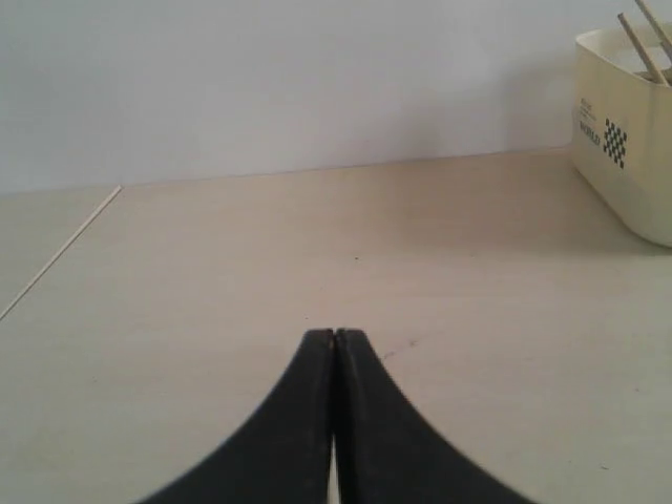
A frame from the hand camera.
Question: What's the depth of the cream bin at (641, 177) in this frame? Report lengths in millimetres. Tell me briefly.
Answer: 441 mm or so.

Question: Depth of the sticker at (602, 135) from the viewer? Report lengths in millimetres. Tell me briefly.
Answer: Its depth is about 499 mm.

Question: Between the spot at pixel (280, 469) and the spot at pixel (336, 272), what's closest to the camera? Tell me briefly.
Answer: Should be the spot at pixel (280, 469).

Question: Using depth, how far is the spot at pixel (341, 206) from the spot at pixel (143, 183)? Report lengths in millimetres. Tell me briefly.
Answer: My estimate is 305 mm.

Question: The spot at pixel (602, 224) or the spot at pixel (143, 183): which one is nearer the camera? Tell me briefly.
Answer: The spot at pixel (602, 224).

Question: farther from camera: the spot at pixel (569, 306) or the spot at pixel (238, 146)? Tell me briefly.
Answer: I'd go with the spot at pixel (238, 146).

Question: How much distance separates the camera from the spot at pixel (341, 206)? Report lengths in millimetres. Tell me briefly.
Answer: Somewhere near 594 mm.

